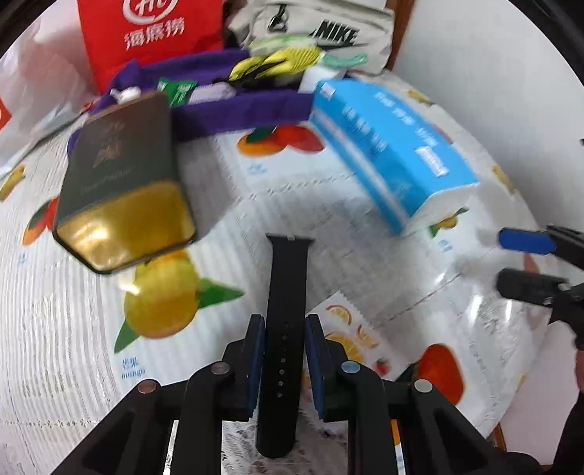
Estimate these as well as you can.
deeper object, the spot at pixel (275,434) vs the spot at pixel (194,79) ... the spot at pixel (194,79)
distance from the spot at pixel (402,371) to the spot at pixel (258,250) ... 12.1 centimetres
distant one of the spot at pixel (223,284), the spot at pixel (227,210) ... the spot at pixel (227,210)
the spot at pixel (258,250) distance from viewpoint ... 15.3 centimetres
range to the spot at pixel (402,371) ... 12.1 centimetres
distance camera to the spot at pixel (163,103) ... 13.8 centimetres
